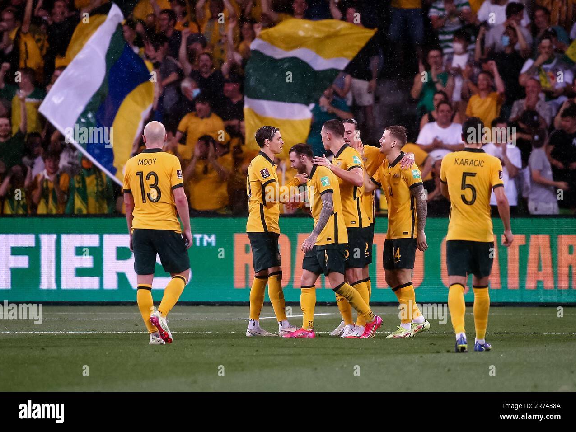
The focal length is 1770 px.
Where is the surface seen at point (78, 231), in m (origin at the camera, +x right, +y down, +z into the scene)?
(-3.19, 0.24, 26.91)

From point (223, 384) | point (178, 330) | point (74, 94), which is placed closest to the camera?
point (223, 384)

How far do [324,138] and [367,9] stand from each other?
501 inches

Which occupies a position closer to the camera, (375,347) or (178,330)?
(375,347)

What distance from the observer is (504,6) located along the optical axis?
1161 inches

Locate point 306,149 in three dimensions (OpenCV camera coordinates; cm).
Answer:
(19, -69, 1827)

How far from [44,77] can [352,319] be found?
473 inches

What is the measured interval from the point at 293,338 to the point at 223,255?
905 cm

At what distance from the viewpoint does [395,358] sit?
48.8 feet

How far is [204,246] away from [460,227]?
11.6 meters

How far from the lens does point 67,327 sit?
20846 millimetres

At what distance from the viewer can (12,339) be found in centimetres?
1838

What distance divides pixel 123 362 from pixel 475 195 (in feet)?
11.6

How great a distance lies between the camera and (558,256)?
25606 mm

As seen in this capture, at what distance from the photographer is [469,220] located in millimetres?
15655

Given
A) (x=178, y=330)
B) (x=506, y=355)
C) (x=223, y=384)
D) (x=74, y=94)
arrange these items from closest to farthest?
(x=223, y=384)
(x=506, y=355)
(x=178, y=330)
(x=74, y=94)

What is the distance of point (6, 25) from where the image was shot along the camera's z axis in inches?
1214

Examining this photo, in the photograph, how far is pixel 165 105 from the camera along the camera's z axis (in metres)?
30.0

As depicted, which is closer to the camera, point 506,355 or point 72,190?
point 506,355

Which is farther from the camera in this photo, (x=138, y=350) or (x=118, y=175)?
(x=118, y=175)

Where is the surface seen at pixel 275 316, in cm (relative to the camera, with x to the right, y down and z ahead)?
(-17, 136, 2381)

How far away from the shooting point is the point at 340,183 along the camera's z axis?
18296 mm
